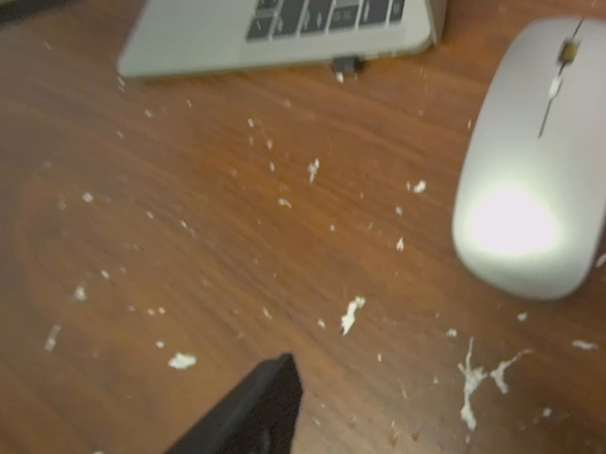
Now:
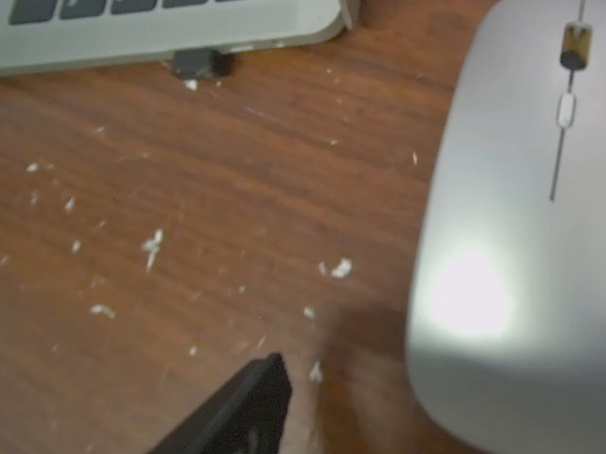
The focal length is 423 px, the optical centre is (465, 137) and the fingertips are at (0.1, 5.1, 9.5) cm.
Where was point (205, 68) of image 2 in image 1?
[349, 67]
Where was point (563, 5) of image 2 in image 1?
[566, 27]
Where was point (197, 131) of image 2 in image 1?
[342, 106]
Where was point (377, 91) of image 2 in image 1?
[450, 83]
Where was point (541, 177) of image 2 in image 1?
[535, 127]
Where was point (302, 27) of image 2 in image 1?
[407, 43]
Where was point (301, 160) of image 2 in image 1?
[401, 123]
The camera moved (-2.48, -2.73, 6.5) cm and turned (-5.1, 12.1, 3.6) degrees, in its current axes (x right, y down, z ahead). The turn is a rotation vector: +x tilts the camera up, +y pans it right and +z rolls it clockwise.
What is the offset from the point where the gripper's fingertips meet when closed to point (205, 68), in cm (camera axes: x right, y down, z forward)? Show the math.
Match in image 1: (349, 67)
Lens distortion: small
Without the rotation = (349, 67) rotated by (5.1, -12.1, -3.6) degrees = (236, 31)
Parallax in y = 31 - 68 = -37 px
Pixels from centre = 31 - 137 = -106 px
Depth = (focal length * move down - pixels from centre * move ahead) / parallax = (423 * (-2.73) - (-106) * 6.5) / (-37) = (-1154.79 - (-689)) / (-37) = -465.79 / (-37) = 12.6 cm
Right of the camera: about -7.9 cm
Down from the camera: about -1.9 cm
From the fingertips = (right, down, depth) - fingertips = (-7.9, -1.9, 12.6) - (0.1, 5.1, 9.5) = (-8.0, -7.0, 3.1) cm
Between the fingers? no
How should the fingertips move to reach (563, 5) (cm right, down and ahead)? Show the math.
Match in image 1: (566, 27)
Lens distortion: small
Without the rotation = (566, 27) rotated by (5.1, -12.1, -3.6) degrees = (468, -14)
Parallax in x = 468 - 563 = -95 px
Pixels from centre = 468 - 465 = 3 px
Depth = (focal length * move right - pixels from centre * move ahead) / parallax = (423 * (-2.48) - 3 * 6.5) / (-95) = (-1049.04 - 19.5) / (-95) = -1068.54 / (-95) = 11.2 cm
Right of the camera: about 2.6 cm
Down from the camera: about -3.3 cm
From the fingertips = (right, down, depth) - fingertips = (2.6, -3.3, 11.2) - (0.1, 5.1, 9.5) = (2.5, -8.4, 1.7) cm
Between the fingers? no
